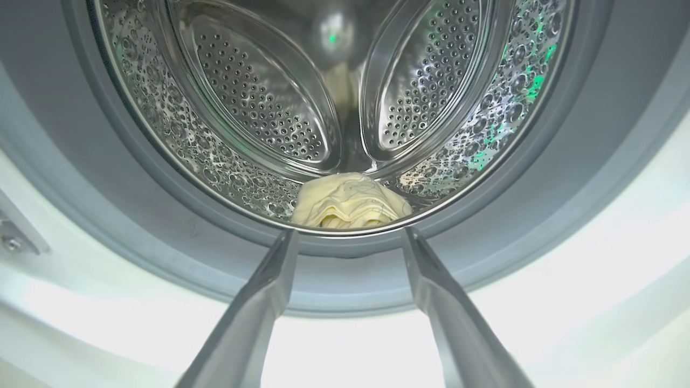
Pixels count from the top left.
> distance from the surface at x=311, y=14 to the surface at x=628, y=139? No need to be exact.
Approximately 415 mm
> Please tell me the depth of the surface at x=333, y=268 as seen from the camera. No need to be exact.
Approximately 221 mm
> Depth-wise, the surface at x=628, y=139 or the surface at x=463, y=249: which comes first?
The surface at x=628, y=139
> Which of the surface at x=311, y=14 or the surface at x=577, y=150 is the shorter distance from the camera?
The surface at x=577, y=150
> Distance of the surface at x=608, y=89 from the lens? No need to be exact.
Approximately 134 mm
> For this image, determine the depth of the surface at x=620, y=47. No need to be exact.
Approximately 124 mm
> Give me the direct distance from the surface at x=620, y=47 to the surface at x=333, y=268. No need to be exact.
Approximately 223 mm
